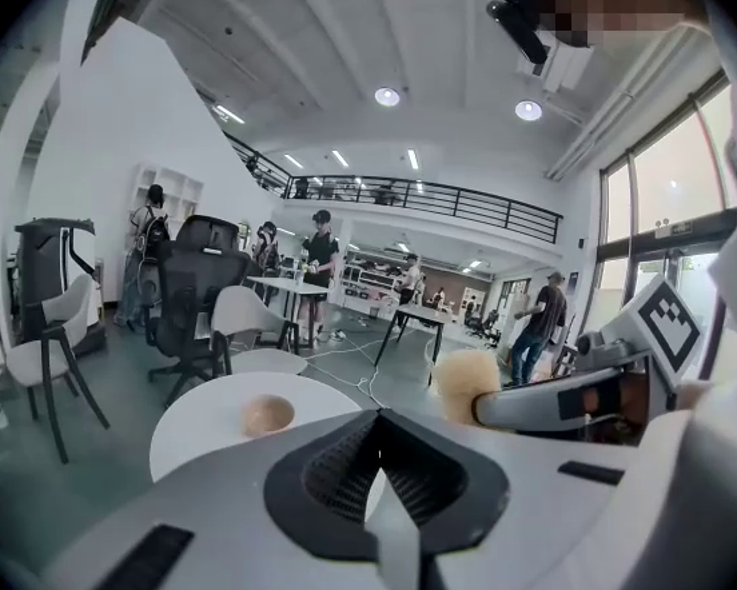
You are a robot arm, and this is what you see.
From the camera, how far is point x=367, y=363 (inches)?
90in
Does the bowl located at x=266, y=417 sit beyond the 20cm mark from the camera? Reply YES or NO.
YES
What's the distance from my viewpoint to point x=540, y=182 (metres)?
3.39m
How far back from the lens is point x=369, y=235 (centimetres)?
533cm
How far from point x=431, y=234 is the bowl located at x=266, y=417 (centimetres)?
482cm
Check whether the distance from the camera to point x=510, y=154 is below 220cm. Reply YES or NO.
NO
